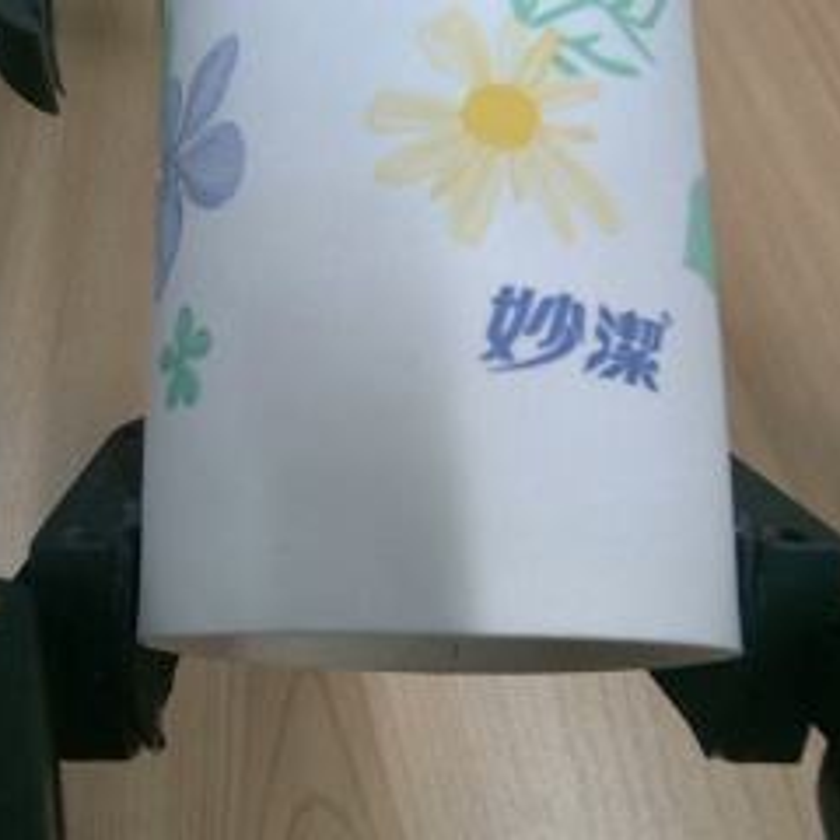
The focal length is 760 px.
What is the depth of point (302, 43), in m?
0.063
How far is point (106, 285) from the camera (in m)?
0.224
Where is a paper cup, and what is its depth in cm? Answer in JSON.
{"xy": [432, 330], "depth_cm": 5.8}
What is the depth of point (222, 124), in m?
0.066
